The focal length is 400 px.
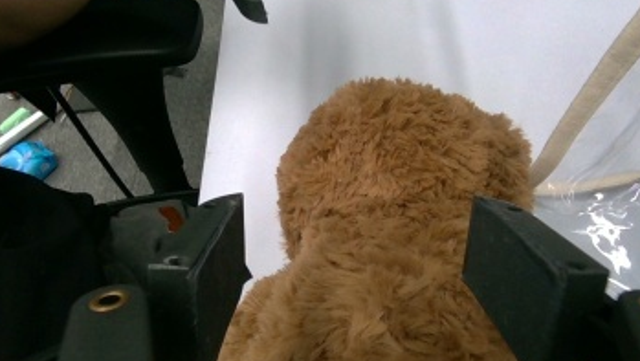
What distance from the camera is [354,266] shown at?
135mm

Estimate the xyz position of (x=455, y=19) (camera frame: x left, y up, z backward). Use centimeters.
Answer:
(-12.5, 14.9, -37.2)

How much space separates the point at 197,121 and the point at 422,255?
1.183 meters

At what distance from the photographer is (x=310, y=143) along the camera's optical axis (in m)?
0.196

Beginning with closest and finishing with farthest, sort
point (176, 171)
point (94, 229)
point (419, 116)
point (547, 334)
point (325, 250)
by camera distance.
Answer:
point (547, 334), point (325, 250), point (419, 116), point (94, 229), point (176, 171)

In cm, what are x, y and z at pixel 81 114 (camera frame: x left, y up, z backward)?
(78.6, 21.8, -130.7)

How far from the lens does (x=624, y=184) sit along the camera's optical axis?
27.6cm

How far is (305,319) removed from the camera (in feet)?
0.412

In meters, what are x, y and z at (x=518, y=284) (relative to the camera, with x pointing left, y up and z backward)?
(-0.039, -0.020, -0.077)

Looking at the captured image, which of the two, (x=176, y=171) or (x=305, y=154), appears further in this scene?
(x=176, y=171)

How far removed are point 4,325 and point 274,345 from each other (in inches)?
9.44

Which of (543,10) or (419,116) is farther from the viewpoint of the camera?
(543,10)

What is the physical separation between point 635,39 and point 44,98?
4.061 ft

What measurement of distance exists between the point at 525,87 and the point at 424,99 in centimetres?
18.0

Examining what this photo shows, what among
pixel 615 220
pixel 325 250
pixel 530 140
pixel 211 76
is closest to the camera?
pixel 325 250

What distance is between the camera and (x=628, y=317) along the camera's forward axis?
0.060m

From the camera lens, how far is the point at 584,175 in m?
0.283

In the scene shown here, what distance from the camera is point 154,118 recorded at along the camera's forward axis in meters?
0.474

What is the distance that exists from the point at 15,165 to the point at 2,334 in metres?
1.111

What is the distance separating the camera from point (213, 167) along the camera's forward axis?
1.070 ft

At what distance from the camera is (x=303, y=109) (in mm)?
345

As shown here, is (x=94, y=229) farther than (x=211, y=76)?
No

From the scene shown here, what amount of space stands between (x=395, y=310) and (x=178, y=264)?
0.072 m
